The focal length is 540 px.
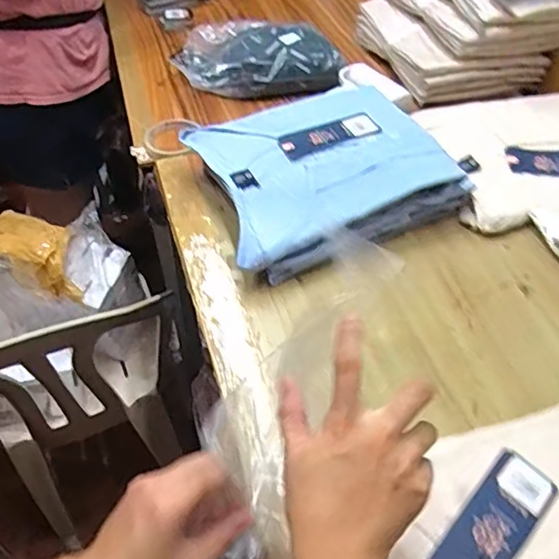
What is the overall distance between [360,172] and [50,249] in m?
0.537

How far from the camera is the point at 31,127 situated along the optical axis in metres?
1.570

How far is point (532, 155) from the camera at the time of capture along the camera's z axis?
2.301 feet

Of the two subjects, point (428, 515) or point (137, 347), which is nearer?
point (428, 515)

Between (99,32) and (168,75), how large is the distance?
266mm

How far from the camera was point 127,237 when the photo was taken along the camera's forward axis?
1948mm

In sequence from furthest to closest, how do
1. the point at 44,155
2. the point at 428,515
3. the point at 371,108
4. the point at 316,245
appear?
the point at 44,155 → the point at 371,108 → the point at 316,245 → the point at 428,515

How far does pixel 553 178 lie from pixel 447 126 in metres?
0.152

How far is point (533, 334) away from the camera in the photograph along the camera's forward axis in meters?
0.558

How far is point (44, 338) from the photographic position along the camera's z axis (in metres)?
0.668

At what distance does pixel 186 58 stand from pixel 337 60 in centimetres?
23.6

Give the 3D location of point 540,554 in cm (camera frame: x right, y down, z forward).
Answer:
(18.9, 19.9, 39.3)

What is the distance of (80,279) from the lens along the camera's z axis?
92.2cm

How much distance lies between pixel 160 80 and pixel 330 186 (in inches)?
16.51

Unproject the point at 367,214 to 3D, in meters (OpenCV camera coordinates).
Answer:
(0.095, -0.070, 0.587)

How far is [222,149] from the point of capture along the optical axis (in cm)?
63.9

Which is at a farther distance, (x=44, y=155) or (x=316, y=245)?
(x=44, y=155)

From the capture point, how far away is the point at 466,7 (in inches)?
30.54

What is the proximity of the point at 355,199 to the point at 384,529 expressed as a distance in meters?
0.372

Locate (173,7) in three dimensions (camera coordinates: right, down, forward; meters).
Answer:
(-0.202, -0.519, 1.037)

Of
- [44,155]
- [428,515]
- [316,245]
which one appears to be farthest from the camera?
[44,155]

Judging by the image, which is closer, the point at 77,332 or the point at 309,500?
the point at 309,500

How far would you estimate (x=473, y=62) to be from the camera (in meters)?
0.782
